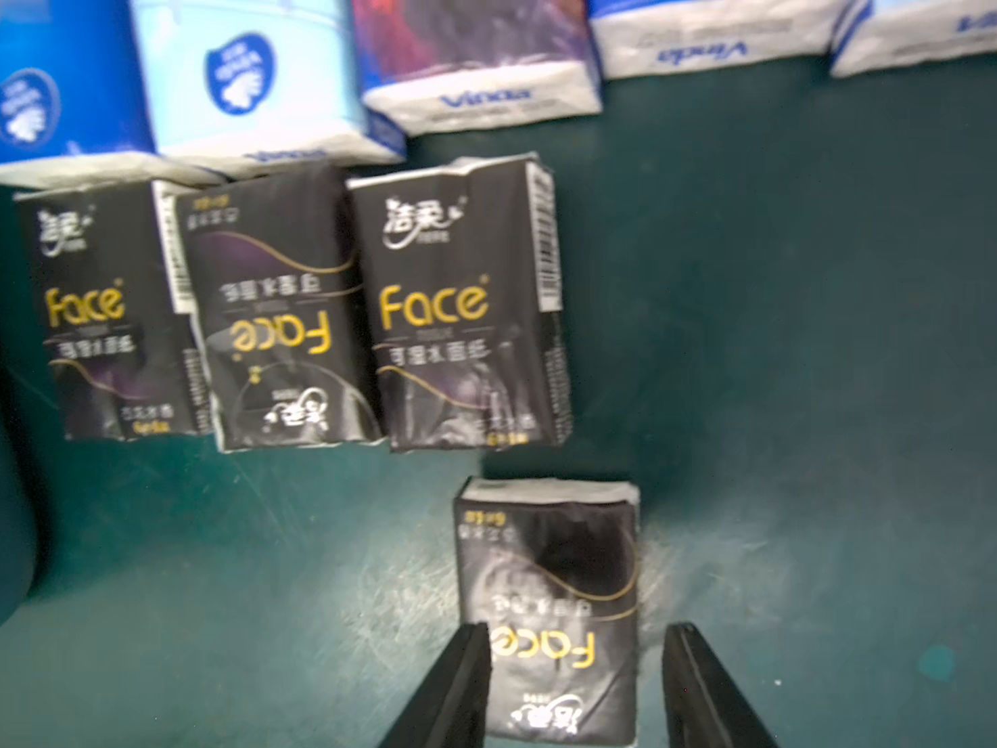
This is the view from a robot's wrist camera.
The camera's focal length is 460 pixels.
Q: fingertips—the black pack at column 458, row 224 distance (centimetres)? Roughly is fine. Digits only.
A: 9
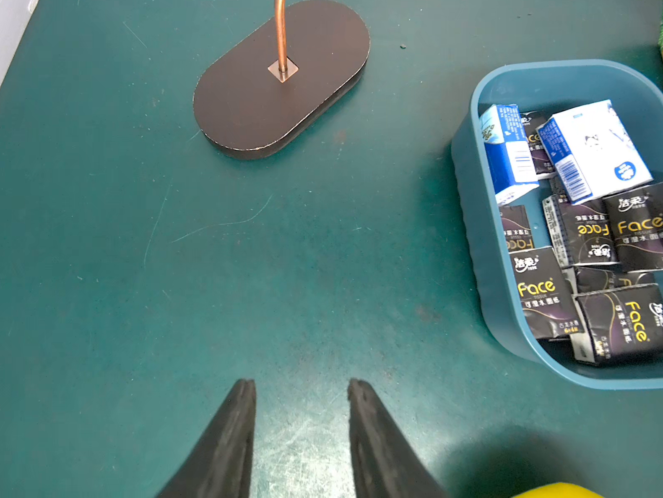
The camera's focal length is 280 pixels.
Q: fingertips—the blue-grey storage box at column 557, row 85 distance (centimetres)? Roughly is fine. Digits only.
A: 33
